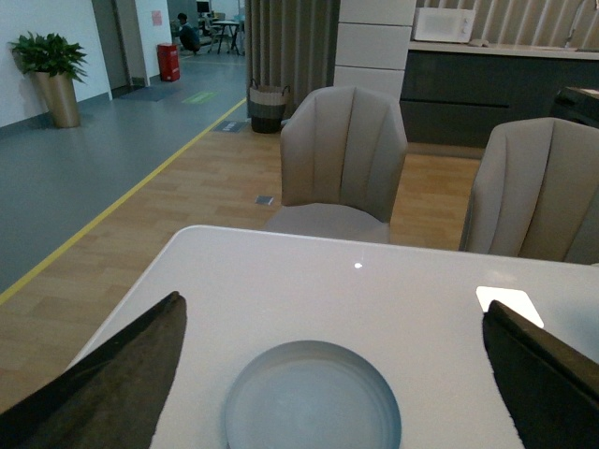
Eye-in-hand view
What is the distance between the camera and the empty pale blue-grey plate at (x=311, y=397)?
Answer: About 46 centimeters.
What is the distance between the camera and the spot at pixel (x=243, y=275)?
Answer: About 69 centimeters.
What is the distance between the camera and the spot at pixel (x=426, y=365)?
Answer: About 51 centimeters.
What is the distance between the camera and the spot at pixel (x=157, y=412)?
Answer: About 9 centimeters.
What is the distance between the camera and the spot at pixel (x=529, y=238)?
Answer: About 111 centimeters.
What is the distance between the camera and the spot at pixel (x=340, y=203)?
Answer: About 129 centimeters.
